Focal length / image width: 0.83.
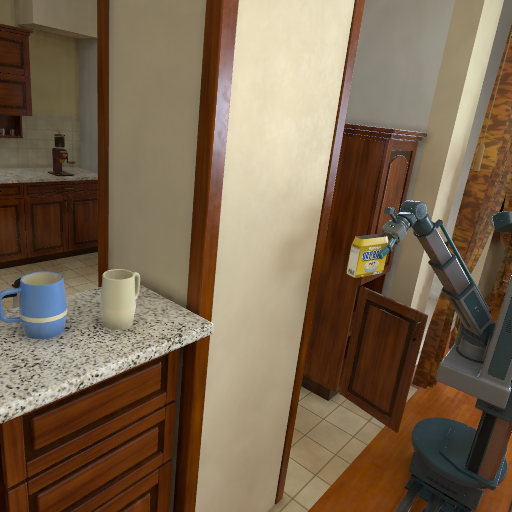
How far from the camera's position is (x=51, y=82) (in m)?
4.556

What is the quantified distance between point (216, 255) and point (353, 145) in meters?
1.464

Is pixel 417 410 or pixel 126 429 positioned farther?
pixel 417 410

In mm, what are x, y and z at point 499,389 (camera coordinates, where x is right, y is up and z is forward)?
(994, -545, 1761)

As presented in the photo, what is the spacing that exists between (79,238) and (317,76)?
3957 millimetres

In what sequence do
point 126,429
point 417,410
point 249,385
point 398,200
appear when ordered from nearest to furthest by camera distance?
point 126,429
point 249,385
point 398,200
point 417,410

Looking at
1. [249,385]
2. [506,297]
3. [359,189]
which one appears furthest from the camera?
[359,189]

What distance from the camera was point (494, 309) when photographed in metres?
4.596

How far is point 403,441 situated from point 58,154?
396.8 cm

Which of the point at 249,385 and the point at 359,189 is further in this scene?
the point at 359,189

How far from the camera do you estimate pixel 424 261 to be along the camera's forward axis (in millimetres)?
2708

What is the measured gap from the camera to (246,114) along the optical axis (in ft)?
3.682

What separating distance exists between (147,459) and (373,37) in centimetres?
256.3

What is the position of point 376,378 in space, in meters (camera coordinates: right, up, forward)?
(0.688, -0.699, 2.463)

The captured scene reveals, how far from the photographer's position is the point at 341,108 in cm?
145.0

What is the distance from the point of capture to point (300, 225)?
147.6 centimetres

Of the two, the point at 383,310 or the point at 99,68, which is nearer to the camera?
the point at 99,68

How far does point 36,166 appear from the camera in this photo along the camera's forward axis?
467.5cm

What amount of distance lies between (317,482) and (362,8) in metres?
2.050

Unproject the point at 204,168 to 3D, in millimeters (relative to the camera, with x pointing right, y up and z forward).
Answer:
(-129, 219, 1078)

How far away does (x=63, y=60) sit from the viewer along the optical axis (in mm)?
4586

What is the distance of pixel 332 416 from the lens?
8.599 ft

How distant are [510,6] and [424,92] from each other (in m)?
2.215
